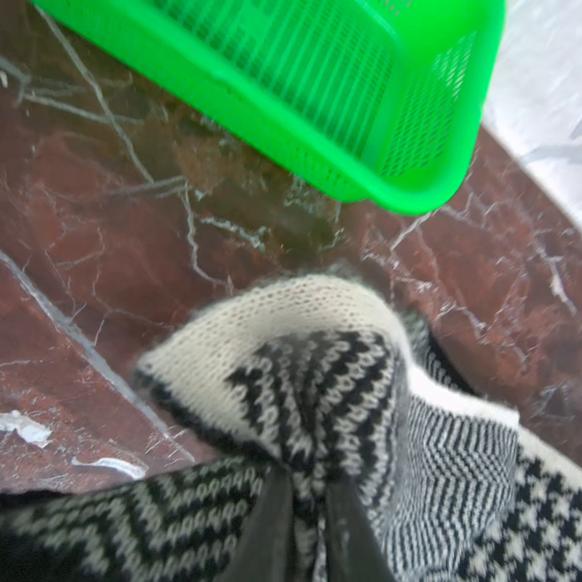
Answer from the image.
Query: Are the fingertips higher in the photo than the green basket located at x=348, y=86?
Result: No.
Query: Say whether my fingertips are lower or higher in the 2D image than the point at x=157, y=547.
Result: In the 2D image, the fingertips appear higher than the point at x=157, y=547.
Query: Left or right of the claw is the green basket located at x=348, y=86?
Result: The green basket located at x=348, y=86 is positioned to the gripper's right.
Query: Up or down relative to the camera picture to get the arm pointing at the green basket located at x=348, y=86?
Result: To line up on the green basket located at x=348, y=86, the camera view shows the gripper should go up.
